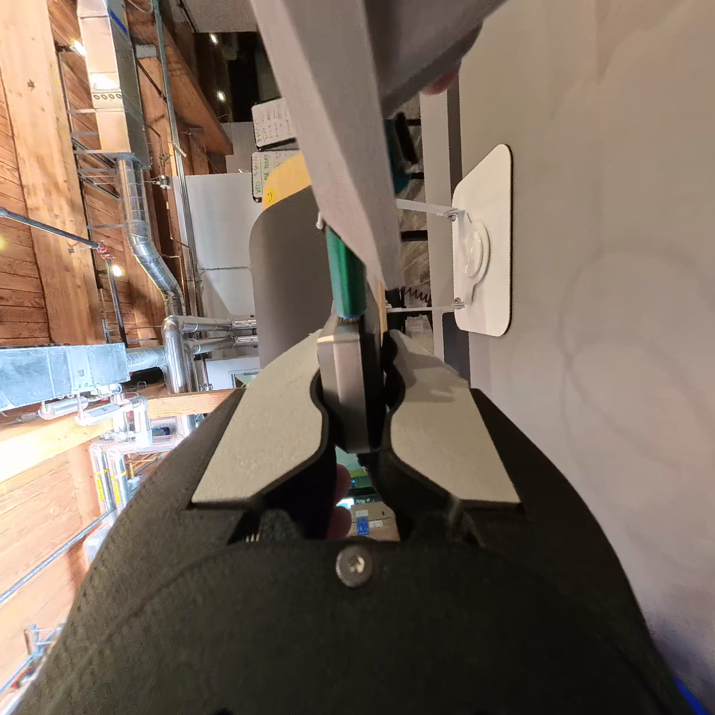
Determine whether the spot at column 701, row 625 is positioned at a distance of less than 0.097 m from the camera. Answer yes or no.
No.
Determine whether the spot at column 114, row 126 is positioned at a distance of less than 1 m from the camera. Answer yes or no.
No.
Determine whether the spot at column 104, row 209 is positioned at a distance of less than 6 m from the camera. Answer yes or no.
Yes.
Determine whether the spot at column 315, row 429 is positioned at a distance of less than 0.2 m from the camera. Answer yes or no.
Yes.
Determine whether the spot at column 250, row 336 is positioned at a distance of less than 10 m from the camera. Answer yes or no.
Yes.
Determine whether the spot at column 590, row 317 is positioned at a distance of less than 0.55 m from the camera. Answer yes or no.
Yes.
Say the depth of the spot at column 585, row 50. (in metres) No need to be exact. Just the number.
0.23
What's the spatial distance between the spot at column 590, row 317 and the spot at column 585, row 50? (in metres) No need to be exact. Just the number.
0.21
